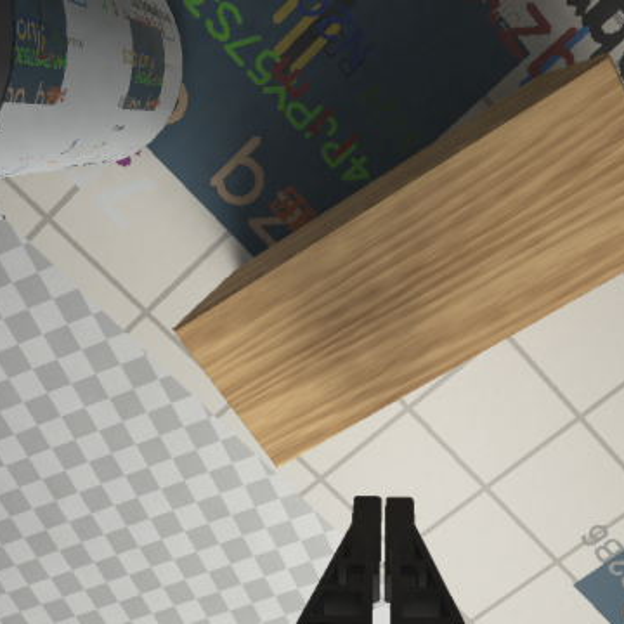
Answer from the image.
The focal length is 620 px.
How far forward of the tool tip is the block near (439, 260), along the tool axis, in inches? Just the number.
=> 1.2
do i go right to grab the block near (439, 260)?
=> yep
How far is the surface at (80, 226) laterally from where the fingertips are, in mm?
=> 117 to the left
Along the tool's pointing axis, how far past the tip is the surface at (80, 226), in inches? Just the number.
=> 4.1
